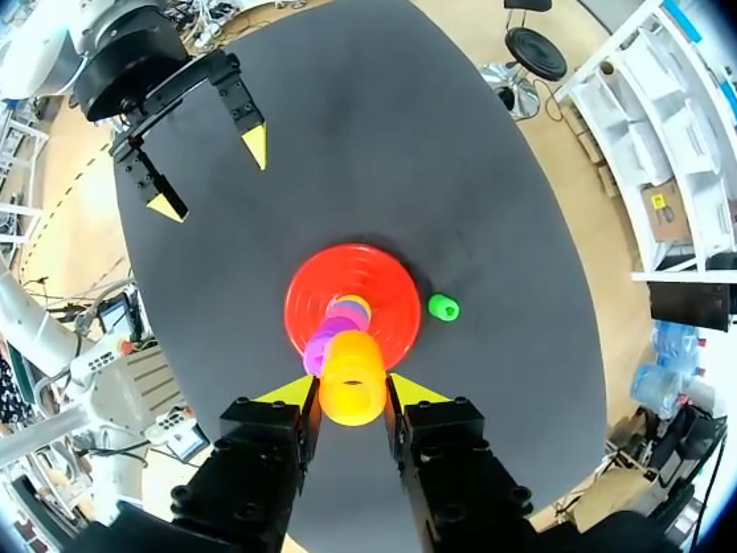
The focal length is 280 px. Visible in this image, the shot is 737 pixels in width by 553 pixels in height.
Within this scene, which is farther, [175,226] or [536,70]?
[536,70]

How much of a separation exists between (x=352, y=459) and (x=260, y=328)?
24.1cm

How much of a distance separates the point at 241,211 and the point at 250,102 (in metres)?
0.21

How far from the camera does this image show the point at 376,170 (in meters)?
0.35

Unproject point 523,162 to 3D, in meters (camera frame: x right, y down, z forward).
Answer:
(0.233, -0.171, 0.348)

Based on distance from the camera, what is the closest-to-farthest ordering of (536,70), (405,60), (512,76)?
(405,60)
(536,70)
(512,76)

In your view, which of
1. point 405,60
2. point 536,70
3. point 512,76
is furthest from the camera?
point 512,76

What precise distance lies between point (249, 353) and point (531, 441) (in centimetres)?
47.4

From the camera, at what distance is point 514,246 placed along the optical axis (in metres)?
0.35

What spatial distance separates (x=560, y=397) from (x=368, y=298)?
365mm

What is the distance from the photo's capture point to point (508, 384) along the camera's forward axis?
1.161 ft

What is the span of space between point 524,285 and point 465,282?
94mm

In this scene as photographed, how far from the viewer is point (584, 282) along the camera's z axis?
34.9cm

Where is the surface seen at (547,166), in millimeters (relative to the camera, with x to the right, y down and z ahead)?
(867, -534, 1078)

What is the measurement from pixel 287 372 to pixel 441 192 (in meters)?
0.32

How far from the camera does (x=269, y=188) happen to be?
1.161ft

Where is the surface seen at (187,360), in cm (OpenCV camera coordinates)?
(-28.3, 13.2, 35.8)

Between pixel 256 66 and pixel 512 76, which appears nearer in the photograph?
pixel 256 66

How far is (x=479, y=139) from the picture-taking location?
34.9 cm

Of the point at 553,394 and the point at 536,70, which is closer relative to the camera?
the point at 553,394

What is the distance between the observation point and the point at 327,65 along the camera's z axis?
349mm

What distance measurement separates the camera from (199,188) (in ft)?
1.16

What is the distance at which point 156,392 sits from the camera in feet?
1.54
